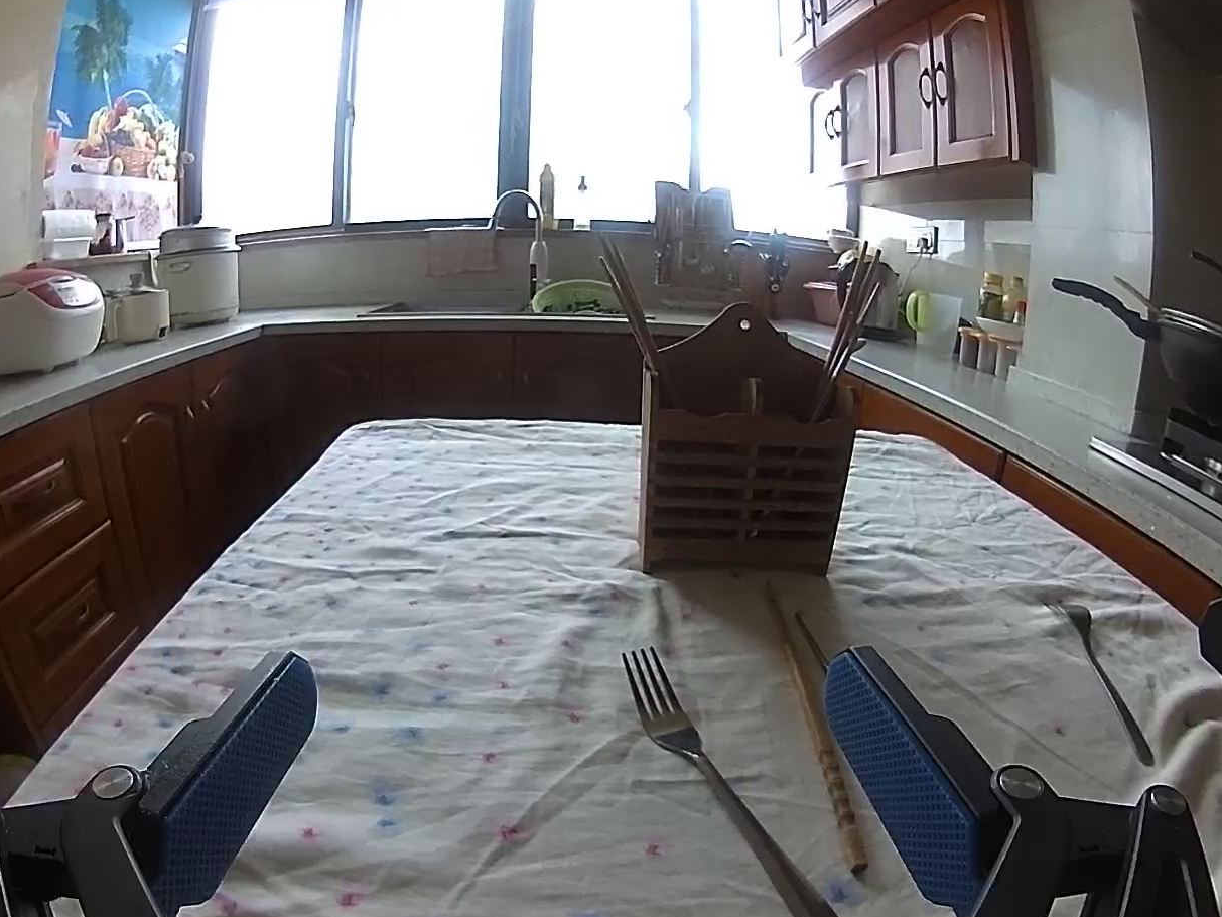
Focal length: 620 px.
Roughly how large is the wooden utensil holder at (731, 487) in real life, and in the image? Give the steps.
Actual size: about 18.8 cm
Opposite edges: (744, 566), (751, 309)
Size in the image = sqrt((751 - 744)^2 + (566 - 309)^2) = 257 px
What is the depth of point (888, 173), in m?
1.373
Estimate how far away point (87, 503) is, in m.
0.875
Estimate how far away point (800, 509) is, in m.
0.412
